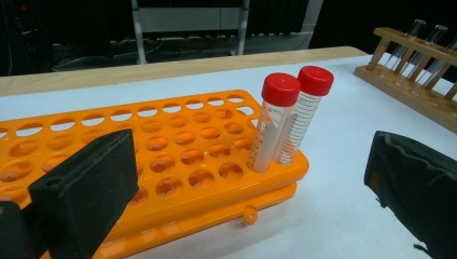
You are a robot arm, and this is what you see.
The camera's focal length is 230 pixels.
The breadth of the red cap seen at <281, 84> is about 2 cm.
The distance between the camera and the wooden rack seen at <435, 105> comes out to 36 cm.
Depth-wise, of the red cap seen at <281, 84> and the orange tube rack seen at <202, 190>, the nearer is the red cap.
